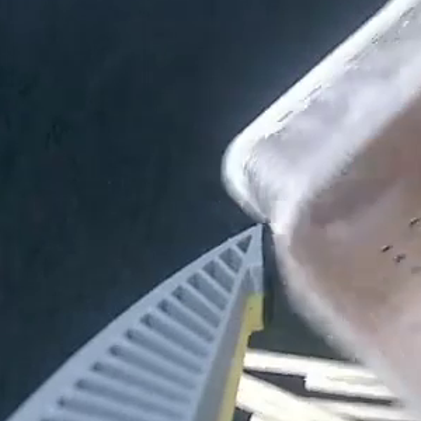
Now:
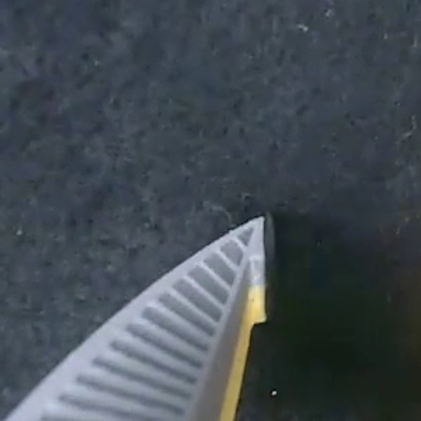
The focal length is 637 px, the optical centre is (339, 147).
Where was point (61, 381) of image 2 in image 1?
on the gripper
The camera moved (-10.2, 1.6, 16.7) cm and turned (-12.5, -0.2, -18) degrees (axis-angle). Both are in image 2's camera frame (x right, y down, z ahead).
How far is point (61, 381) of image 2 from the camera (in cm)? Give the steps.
Same point in image 1: it moves with the camera, so can't triangulate
Estimated depth ≈ 8.4 cm
